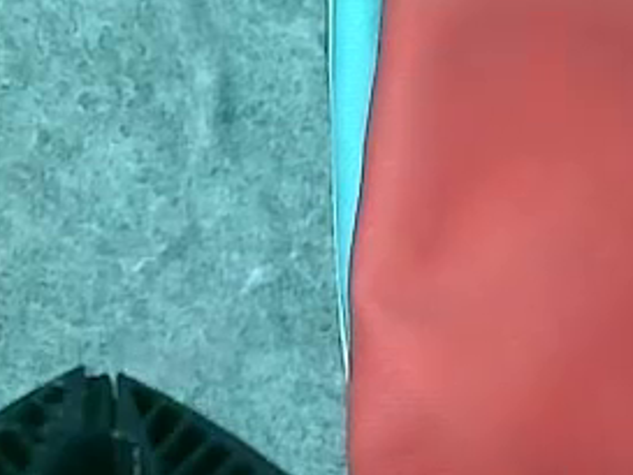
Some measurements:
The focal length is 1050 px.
Who's farther from the camera here, the surface at (425, 346) or the surface at (45, 244)?
Answer:
Comparing the surface at (425, 346) with the surface at (45, 244), the object at greater depth is the surface at (45, 244).
Find the real distance, not the image one, between the surface at (214, 59) and the surface at (193, 279).
Answer:
In the real scene, the surface at (214, 59) and the surface at (193, 279) are separated by 5.1 cm, point to point.
i need the depth for the surface at (214, 59)
Answer:
From where the picture was taken, the surface at (214, 59) is about 23.6 cm away.
In terms of distance from the camera, by what margin does the surface at (193, 279) exceed the surface at (539, 462)?
Answer:
The surface at (193, 279) is more remote from the camera than the surface at (539, 462) by 4.2 cm.
